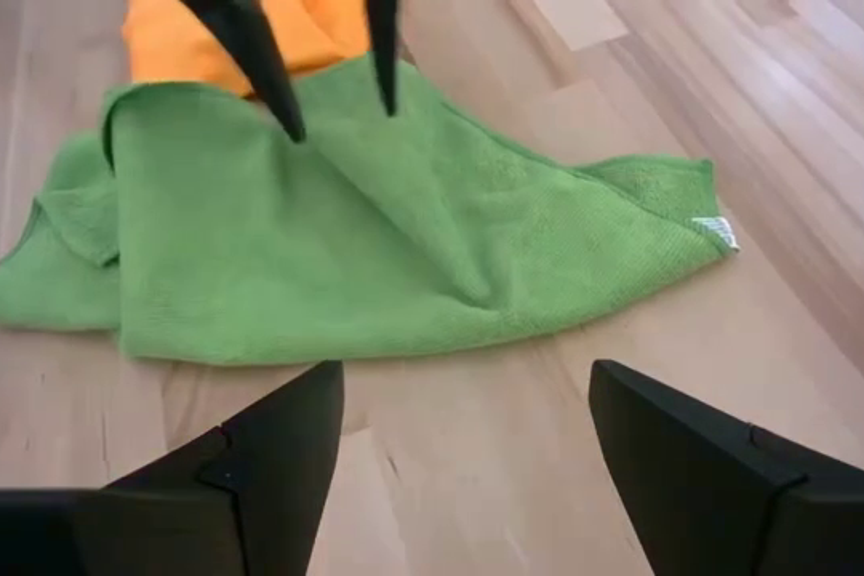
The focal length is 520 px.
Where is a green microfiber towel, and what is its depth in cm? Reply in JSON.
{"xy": [336, 258], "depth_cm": 27.3}
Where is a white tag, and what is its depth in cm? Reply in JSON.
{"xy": [719, 232], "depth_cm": 25.0}
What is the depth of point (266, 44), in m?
0.200
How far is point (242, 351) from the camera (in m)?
0.250
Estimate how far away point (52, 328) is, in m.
0.269
